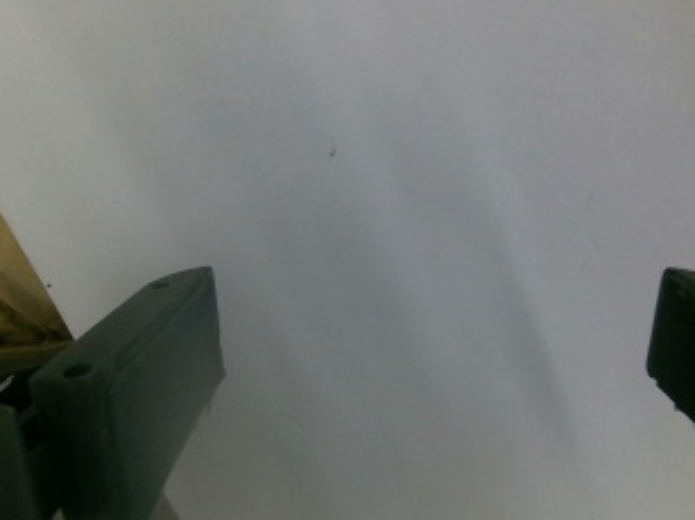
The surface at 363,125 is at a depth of 0.152 m.
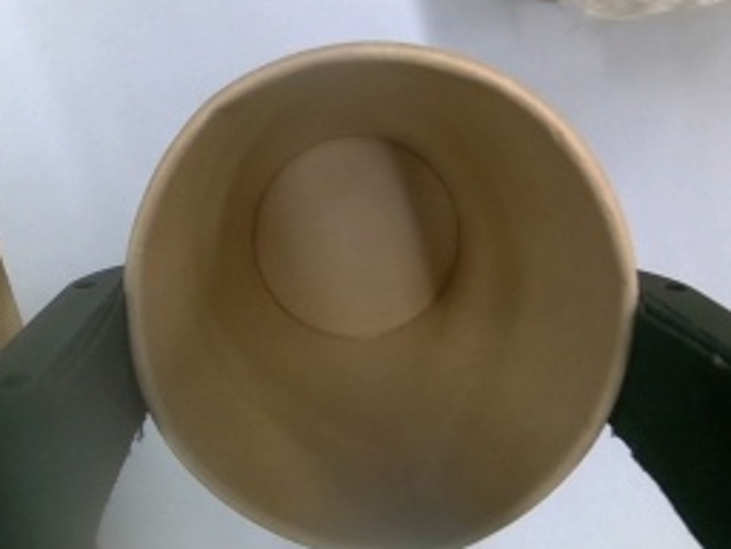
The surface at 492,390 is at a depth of 0.103 m.
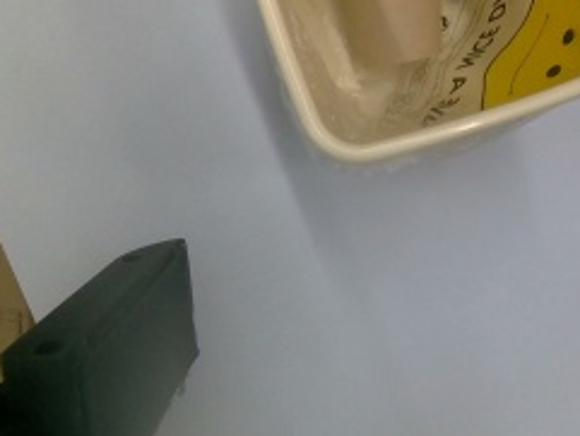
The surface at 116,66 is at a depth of 0.389 m.
